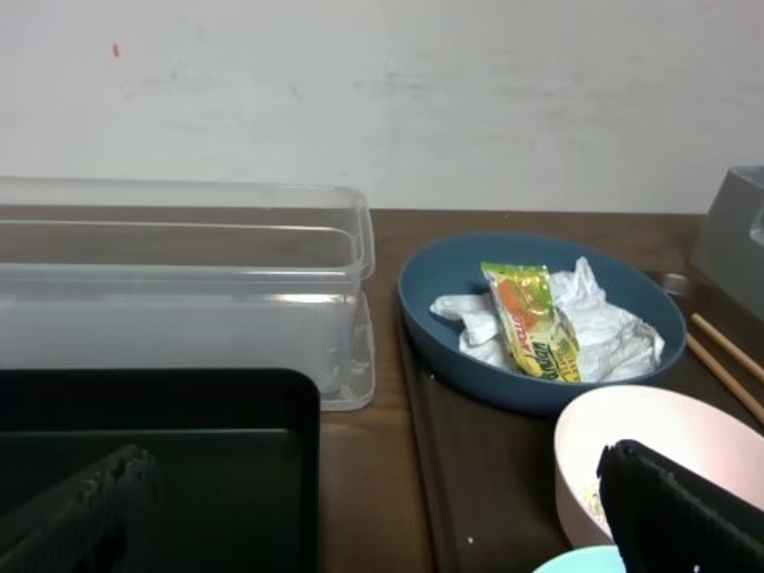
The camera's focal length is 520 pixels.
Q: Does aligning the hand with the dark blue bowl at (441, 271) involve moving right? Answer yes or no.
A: Yes.
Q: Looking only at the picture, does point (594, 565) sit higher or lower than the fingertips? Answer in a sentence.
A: In the picture, point (594, 565) appears lower than the fingertips.
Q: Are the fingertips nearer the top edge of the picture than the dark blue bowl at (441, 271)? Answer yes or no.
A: No.
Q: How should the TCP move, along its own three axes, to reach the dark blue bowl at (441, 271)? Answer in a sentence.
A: It's 5.5 cm right, 10.9 cm down and 33.0 cm forward in the gripper's frame.
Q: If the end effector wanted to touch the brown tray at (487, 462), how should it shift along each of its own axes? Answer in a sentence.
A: Measured from the fingertips in gripper coordinates, the brown tray at (487, 462) lies 6.6 cm right, 15.5 cm down and 15.8 cm forward.
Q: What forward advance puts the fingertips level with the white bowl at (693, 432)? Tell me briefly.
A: 14.9 cm forward.
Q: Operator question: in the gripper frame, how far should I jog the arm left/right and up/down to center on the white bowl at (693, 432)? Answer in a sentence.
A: Aligning the claw with the white bowl at (693, 432) in the gripper frame takes 17.5 cm right and 12.4 cm down.
